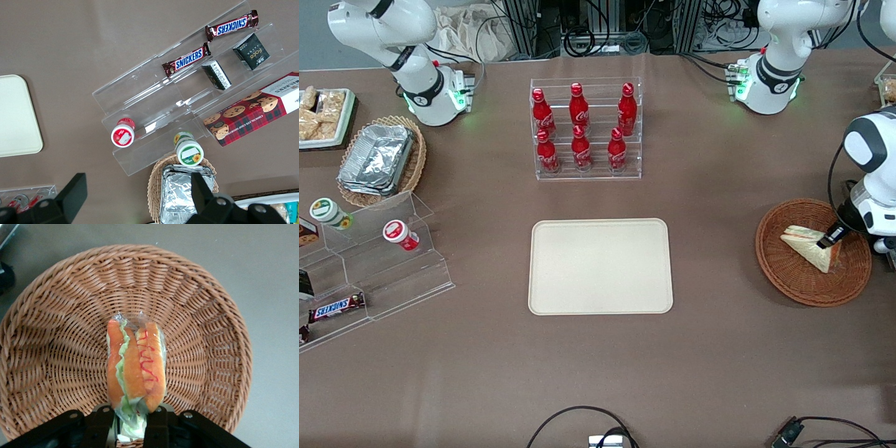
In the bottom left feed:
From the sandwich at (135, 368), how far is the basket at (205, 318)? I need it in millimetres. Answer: The distance separating the sandwich at (135, 368) and the basket at (205, 318) is roughly 150 mm.
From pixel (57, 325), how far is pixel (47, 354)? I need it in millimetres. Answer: The distance separating pixel (57, 325) and pixel (47, 354) is roughly 40 mm.
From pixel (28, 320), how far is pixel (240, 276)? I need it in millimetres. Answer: The distance separating pixel (28, 320) and pixel (240, 276) is roughly 288 mm.
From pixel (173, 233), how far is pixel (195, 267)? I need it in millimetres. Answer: The distance separating pixel (173, 233) and pixel (195, 267) is roughly 83 mm.
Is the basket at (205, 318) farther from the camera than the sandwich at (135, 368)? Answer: Yes
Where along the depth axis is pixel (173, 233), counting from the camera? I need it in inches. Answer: The camera is separated from pixel (173, 233) by 9.8 in.
